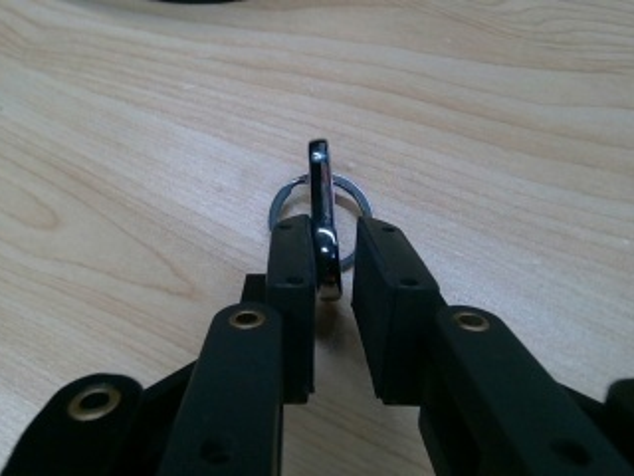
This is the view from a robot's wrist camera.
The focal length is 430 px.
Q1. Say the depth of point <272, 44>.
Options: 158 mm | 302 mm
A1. 158 mm

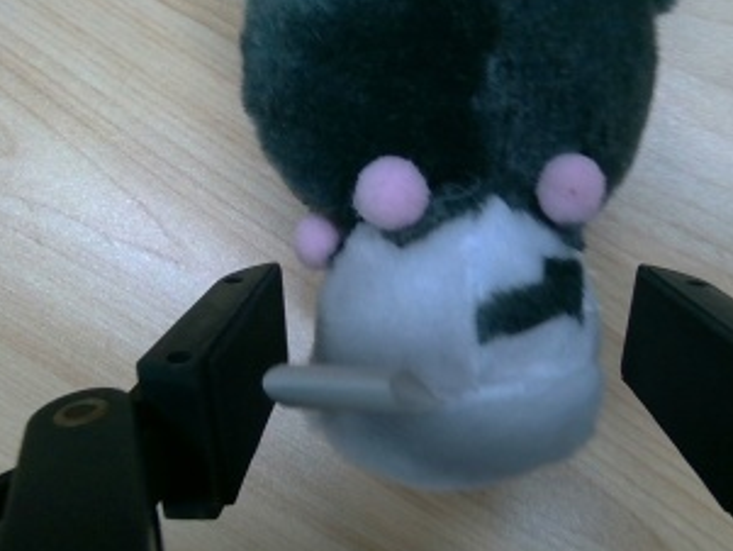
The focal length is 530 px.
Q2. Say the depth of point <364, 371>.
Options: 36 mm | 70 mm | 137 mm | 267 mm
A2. 70 mm

